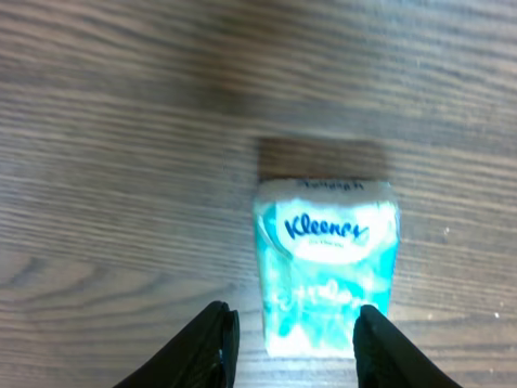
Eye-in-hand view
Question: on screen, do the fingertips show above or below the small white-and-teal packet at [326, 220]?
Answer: Below

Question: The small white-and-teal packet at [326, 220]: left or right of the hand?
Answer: Right

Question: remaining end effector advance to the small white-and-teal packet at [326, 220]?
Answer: 3.6cm

